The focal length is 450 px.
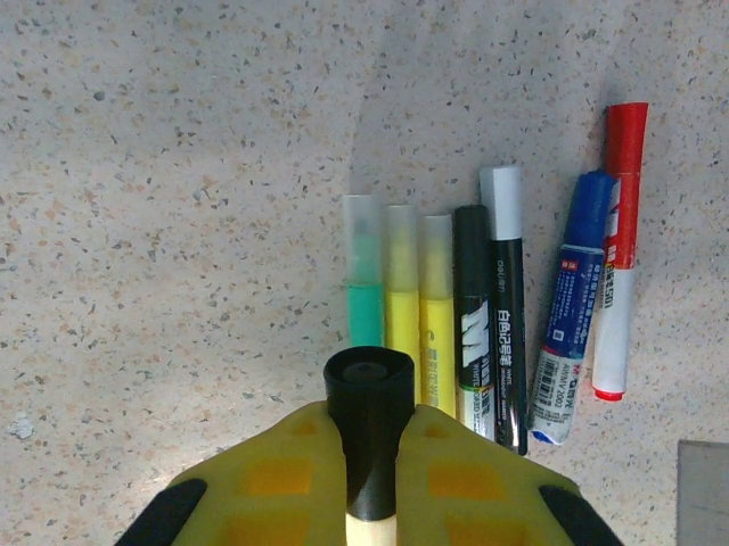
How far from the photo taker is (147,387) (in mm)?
172

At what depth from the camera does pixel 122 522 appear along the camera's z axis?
0.179 meters

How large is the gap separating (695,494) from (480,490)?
30.3 cm

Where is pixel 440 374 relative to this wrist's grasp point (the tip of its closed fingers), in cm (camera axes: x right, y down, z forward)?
(3.2, 1.0, 9.9)

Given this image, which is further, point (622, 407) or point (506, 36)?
point (622, 407)

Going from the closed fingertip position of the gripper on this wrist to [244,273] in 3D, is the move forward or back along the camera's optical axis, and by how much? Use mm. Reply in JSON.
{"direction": "forward", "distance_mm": 82}

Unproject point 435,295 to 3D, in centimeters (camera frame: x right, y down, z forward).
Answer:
(3.0, 1.0, 18.6)

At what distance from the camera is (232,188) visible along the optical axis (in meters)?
0.168

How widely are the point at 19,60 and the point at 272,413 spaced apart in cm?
15.5

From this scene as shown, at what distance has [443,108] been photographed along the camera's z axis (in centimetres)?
18.5

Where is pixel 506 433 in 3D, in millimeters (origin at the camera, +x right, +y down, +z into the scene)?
(67, 77, 210)

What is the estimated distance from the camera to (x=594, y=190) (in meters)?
0.197

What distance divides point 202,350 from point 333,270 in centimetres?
6.1

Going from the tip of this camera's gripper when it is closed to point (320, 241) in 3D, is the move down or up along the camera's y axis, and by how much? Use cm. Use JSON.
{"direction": "up", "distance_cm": 4.7}

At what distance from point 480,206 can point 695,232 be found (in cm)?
13.8

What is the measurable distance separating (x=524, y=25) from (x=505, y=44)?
0.012 metres

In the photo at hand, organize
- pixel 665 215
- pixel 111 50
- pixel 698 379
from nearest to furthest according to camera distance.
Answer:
1. pixel 111 50
2. pixel 665 215
3. pixel 698 379

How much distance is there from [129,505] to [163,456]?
0.080 ft

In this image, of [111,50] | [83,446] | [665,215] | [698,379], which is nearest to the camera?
[111,50]

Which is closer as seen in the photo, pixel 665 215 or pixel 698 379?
pixel 665 215

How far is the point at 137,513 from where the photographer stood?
0.590 feet

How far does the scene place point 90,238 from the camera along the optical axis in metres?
0.158

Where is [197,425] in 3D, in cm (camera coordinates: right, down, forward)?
(-6.8, 6.3, 18.0)

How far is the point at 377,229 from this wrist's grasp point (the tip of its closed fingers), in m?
0.095

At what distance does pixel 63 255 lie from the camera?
0.512 ft

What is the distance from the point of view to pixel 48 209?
0.500 feet
